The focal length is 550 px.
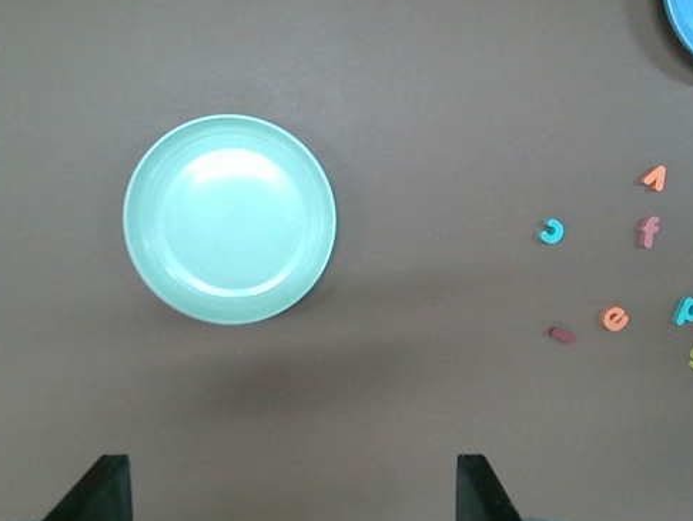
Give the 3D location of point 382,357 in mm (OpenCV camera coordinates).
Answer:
(38, 101, 577)

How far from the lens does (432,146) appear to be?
1.815ft

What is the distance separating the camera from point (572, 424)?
61.2cm

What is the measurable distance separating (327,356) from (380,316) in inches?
2.68

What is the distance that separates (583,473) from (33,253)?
0.626 m

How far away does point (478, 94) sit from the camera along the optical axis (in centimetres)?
55.1

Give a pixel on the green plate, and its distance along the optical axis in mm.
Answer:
[231,219], 535 mm

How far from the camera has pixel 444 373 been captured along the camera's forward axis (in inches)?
23.10

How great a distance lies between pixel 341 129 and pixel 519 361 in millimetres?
308

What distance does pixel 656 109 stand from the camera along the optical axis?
573 millimetres

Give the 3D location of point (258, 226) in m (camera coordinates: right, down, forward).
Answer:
(-0.086, -0.033, 0.539)

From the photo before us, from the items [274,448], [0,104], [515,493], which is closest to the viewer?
[0,104]

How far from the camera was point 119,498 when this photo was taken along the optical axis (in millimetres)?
142

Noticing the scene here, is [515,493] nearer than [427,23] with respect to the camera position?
No

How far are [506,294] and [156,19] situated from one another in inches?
17.31

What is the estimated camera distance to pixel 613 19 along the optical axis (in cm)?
55.6

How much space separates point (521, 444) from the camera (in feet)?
1.995
